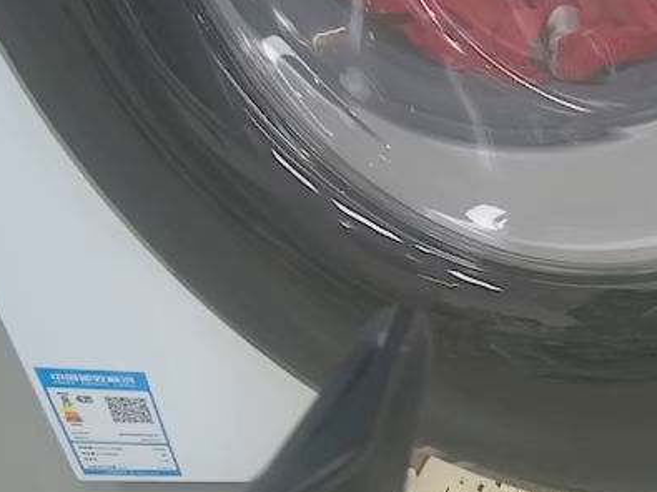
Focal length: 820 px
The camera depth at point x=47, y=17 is 39.3 cm.
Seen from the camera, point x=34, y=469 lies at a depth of 71.2 cm.
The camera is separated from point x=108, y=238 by 51.8 cm.
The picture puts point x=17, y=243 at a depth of 53.3 cm.
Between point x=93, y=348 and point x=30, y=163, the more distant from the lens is point x=93, y=348.
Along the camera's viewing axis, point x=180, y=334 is 56.1 cm out.
